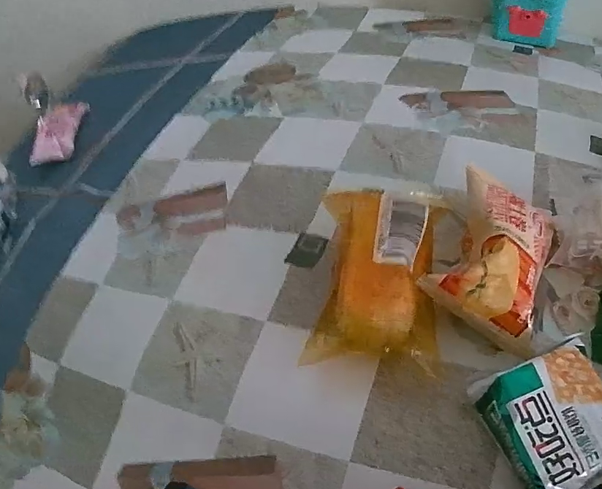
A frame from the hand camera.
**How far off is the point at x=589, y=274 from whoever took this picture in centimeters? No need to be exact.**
22

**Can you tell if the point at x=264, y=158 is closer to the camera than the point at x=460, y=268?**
No.

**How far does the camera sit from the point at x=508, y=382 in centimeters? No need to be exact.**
17

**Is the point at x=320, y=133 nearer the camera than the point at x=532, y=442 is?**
No.

